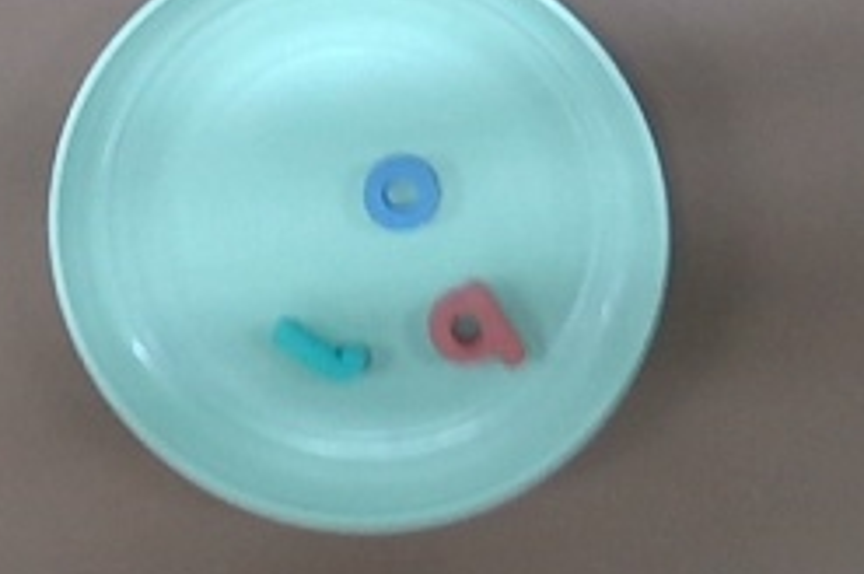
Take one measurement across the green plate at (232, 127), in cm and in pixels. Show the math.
Actual size: about 19.5 cm
Opposite edges: (50, 229), (666, 229)
Size in pixels = 666 - 50 = 616 px
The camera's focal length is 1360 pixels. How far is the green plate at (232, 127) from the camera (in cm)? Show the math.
Depth = focal length * actual size / size in pixels = 1360 * 19.5 / 616 = 43.1 cm
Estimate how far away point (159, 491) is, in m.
0.480
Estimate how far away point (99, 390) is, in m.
0.444
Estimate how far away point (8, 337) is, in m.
0.473
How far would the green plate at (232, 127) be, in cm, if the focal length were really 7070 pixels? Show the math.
Depth = focal length * actual size / size in pixels = 7070 * 19.5 / 616 = 223.8 cm
